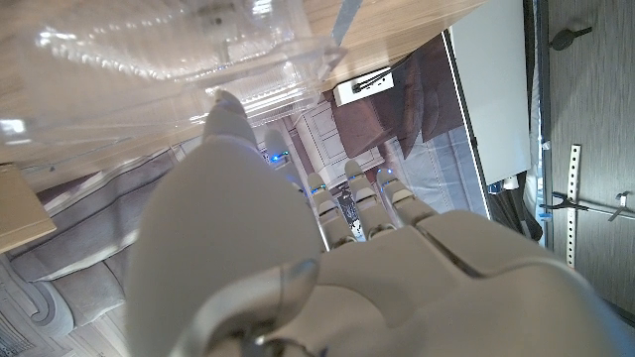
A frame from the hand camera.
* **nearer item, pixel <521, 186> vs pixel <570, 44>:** pixel <570, 44>
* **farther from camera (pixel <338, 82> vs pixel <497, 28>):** pixel <497, 28>
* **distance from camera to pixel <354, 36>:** 0.240 m
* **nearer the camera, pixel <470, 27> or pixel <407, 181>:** pixel <407, 181>
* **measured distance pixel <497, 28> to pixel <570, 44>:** 0.345 m
